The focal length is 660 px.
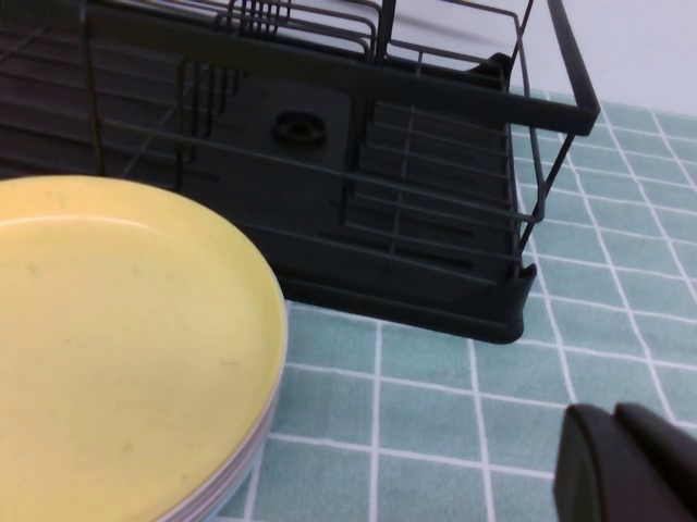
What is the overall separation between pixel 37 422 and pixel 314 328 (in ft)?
0.465

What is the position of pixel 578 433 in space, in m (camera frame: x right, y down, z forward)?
(0.037, 0.026, 0.104)

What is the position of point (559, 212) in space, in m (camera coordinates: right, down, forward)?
(0.158, -0.040, 0.477)

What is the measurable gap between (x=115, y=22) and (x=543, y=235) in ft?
0.998

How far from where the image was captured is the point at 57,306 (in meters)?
0.292

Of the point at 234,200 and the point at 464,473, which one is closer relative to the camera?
the point at 464,473

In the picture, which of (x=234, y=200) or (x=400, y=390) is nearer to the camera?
(x=400, y=390)

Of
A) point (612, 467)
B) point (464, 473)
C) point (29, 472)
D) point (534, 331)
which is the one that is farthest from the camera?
point (534, 331)

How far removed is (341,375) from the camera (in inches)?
12.84

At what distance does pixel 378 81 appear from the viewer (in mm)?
272

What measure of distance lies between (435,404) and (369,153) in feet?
0.676

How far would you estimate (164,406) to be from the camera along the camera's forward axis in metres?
0.261

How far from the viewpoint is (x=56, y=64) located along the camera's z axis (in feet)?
1.619

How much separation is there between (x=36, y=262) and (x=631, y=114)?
1.747 feet

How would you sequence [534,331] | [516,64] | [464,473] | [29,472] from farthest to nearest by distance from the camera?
[516,64] → [534,331] → [464,473] → [29,472]

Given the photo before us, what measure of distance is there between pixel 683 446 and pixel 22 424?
0.756 ft

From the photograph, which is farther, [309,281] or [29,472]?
[309,281]

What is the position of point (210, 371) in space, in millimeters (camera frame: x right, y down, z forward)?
(-54, 43, 276)

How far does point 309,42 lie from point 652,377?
0.389 metres

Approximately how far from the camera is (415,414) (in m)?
0.316

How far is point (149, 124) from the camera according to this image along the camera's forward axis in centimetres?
45.0

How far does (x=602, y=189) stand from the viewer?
0.510 meters

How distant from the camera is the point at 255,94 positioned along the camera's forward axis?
0.501 meters
